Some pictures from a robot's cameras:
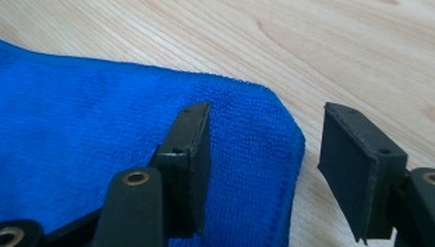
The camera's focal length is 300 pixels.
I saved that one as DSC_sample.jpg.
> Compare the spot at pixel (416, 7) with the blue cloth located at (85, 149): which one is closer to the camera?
the blue cloth located at (85, 149)
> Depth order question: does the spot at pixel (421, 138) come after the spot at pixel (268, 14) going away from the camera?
no
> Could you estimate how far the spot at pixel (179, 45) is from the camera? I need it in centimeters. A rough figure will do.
16 centimeters
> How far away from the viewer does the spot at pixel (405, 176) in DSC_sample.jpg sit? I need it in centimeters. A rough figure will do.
7 centimeters
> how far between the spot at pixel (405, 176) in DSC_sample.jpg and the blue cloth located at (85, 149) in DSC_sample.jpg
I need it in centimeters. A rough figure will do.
11 centimeters
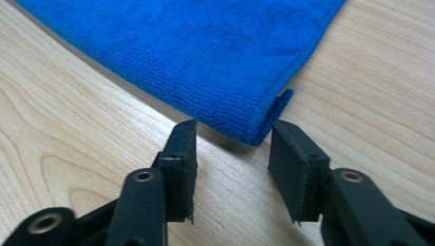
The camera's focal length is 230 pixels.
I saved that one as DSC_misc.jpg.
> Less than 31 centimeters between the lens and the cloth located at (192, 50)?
yes
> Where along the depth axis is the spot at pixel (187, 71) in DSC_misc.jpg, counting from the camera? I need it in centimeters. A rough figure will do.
12 centimeters
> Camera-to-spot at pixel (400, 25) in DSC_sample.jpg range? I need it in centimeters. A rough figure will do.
15 centimeters
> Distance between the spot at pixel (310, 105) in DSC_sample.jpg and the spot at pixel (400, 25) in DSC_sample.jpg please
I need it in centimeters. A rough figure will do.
7 centimeters
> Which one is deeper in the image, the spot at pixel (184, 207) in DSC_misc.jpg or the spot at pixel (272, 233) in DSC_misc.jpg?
the spot at pixel (272, 233) in DSC_misc.jpg
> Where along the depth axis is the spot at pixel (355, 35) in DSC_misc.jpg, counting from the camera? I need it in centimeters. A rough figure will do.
15 centimeters
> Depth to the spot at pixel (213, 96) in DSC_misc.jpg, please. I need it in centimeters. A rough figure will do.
10 centimeters
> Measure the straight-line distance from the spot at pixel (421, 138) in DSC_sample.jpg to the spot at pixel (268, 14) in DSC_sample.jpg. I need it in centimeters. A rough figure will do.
10 centimeters
